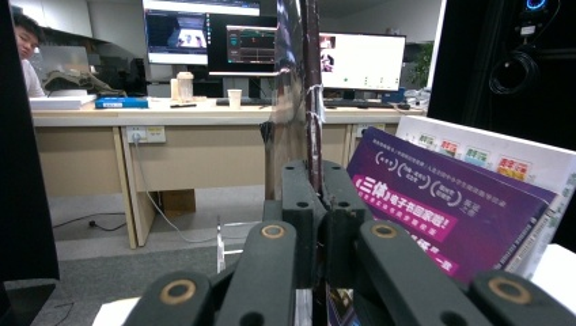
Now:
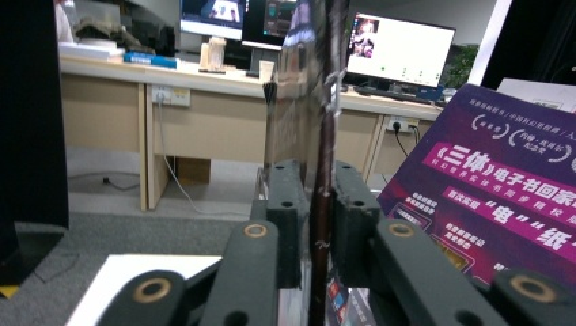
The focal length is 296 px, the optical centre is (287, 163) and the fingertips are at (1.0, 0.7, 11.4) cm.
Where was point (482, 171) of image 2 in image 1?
[383, 197]
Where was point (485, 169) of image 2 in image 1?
[385, 195]
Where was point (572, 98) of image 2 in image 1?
[440, 133]
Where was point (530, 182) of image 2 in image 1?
[409, 205]
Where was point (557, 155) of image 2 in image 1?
[423, 183]
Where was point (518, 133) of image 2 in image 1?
[402, 166]
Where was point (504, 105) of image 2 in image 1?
[393, 143]
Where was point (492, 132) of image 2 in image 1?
[388, 165]
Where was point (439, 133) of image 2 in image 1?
[355, 167]
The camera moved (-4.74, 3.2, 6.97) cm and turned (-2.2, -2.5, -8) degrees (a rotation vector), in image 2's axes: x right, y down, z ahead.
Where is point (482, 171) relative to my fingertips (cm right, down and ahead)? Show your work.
Same point in image 1: (383, 197)
Lens distortion: small
With the camera's turn undone = (383, 197) rotated by (2.2, 2.5, 8) degrees = (392, 200)
Shift in x = 392 − 482 = -90 px
Pixels from centre = 392 − 287 = 105 px
Depth = (focal length × move right − pixels from centre × move ahead) ÷ shift = (296 × (-4.74) − 105 × 6.97) ÷ (-90) = (-1403.04 − 731.85) ÷ (-90) = -2134.89 ÷ (-90) = 23.7 cm
Right of the camera ≈ 15.8 cm
Down from the camera ≈ 0.7 cm
Offset = (right, down, depth) − fingertips = (15.8, 0.7, 23.7) − (1.0, 0.7, 11.4) = (14.8, 0.0, 12.3) cm
Between the fingers? no
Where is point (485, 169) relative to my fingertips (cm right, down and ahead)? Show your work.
Same point in image 1: (385, 195)
Lens distortion: small
With the camera's turn undone = (385, 195) rotated by (2.2, 2.5, 8) degrees = (394, 198)
Shift in x = 394 − 485 = -91 px
Pixels from centre = 394 − 287 = 107 px
Depth = (focal length × move right − pixels from centre × move ahead) ÷ shift = (296 × (-4.74) − 107 × 6.97) ÷ (-91) = (-1403.04 − 745.79) ÷ (-91) = -2148.83 ÷ (-91) = 23.6 cm
Right of the camera ≈ 16.0 cm
Down from the camera ≈ 0.5 cm
Offset = (right, down, depth) − fingertips = (16.0, 0.5, 23.6) − (1.0, 0.7, 11.4) = (15.0, -0.2, 12.2) cm
Between the fingers? no
